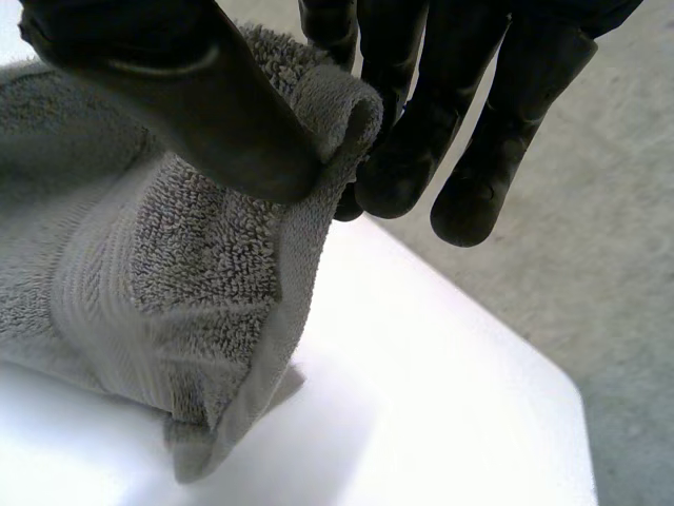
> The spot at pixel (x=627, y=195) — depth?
568mm.
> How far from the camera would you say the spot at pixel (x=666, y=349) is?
593mm.
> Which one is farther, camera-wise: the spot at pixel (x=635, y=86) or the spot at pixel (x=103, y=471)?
The spot at pixel (x=635, y=86).
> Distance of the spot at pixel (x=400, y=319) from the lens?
512mm.
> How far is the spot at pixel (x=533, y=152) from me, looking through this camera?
605mm.
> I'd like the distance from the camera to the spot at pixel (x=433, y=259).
713mm.
